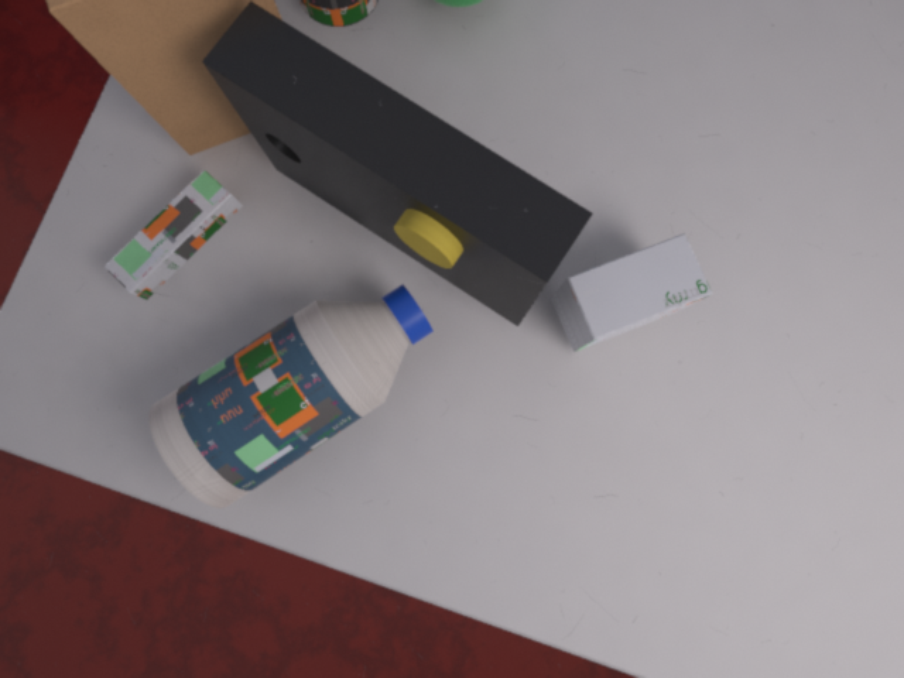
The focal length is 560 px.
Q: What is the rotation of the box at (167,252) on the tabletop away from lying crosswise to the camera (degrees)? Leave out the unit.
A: 48
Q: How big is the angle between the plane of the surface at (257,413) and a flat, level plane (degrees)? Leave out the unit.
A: 13
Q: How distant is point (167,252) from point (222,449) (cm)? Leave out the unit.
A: 13
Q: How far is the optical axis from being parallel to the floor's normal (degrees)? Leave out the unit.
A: 9
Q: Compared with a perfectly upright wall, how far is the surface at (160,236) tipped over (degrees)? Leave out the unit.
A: 90
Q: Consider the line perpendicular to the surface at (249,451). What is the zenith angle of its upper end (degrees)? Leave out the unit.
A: 36
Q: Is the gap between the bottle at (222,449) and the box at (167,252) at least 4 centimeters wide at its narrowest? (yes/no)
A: Yes
